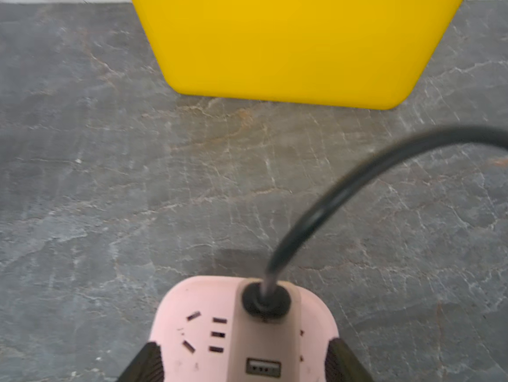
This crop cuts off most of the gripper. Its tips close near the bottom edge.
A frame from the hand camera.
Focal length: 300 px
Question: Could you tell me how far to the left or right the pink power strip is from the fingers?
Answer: 2.1 cm to the left

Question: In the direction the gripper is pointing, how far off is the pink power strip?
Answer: Approximately 2.9 cm

